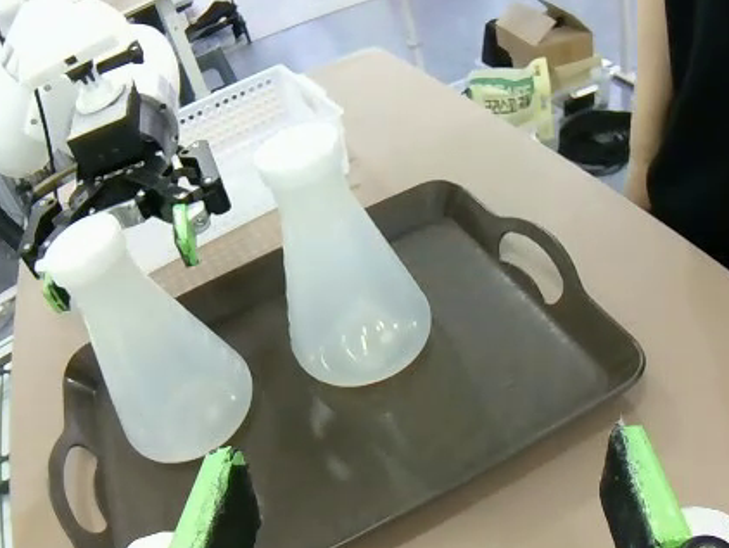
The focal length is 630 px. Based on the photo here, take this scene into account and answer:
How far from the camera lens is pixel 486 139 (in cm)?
65.9

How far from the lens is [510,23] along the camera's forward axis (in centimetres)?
220.7

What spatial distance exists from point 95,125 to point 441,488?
0.328m

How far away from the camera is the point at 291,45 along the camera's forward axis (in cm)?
371.5

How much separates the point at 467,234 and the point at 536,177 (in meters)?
0.107

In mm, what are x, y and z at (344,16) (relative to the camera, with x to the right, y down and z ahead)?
(-153, -1698, 3922)

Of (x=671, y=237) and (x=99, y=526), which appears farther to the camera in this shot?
(x=671, y=237)

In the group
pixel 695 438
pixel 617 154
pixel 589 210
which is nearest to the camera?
pixel 695 438

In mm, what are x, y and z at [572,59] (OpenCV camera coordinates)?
(741, -788, 2109)

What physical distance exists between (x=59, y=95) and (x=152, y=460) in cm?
28.3

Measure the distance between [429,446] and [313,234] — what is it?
0.153 meters

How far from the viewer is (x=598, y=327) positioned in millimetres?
407

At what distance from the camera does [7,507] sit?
24.55 inches

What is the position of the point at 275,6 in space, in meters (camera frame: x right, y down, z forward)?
(-0.709, -2.056, 4.521)

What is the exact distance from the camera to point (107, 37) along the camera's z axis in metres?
0.416

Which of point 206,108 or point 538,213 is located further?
point 206,108

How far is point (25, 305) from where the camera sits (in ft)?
2.153

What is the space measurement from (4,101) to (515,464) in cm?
47.7

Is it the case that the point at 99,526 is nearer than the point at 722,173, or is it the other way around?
the point at 99,526

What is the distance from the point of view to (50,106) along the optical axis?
43.7 centimetres

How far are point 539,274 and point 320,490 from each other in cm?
23.5

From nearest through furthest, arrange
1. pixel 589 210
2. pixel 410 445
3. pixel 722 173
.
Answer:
1. pixel 410 445
2. pixel 722 173
3. pixel 589 210

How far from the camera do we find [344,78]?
87.1 cm
